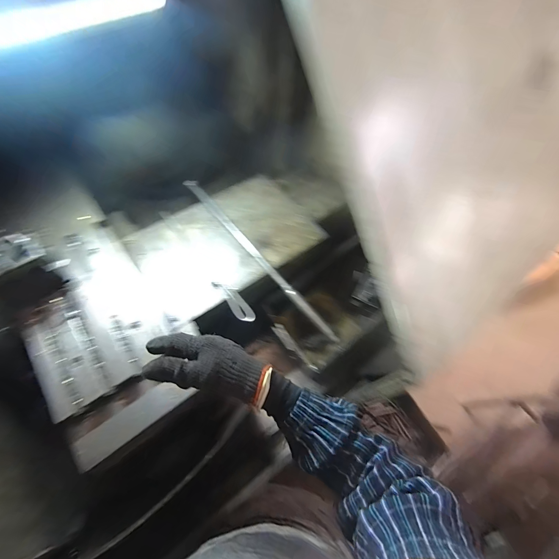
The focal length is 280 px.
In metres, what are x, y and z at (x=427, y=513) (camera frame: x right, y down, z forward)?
(0.127, 0.202, 0.242)

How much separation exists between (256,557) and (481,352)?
5.740 ft

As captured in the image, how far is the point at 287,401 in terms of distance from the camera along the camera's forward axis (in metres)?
0.33

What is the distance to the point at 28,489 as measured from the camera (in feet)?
1.51

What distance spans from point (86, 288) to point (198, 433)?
0.42 metres

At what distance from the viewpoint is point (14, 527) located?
16.08 inches

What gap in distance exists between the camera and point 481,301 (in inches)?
62.72

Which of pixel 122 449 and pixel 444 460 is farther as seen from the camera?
pixel 444 460

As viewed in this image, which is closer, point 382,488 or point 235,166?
point 382,488

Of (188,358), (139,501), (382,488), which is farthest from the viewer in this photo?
(139,501)

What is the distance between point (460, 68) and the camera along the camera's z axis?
0.896 ft

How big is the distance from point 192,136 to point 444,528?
0.96 meters

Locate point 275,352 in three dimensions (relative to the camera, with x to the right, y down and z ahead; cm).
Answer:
(-1.3, 20.9, 80.5)

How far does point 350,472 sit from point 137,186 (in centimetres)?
83.8

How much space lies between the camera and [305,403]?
0.33 m

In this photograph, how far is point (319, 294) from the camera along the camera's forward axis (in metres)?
0.82

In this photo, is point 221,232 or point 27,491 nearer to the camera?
point 27,491

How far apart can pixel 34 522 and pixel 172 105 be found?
2.987 ft

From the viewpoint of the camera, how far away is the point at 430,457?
117.7cm

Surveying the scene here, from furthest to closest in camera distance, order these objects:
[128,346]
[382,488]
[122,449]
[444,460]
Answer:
[444,460], [128,346], [122,449], [382,488]

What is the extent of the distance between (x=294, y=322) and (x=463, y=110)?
2.021 feet

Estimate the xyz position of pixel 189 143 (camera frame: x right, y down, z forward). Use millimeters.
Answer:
(-271, -409, 842)

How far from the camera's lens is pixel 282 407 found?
329 millimetres
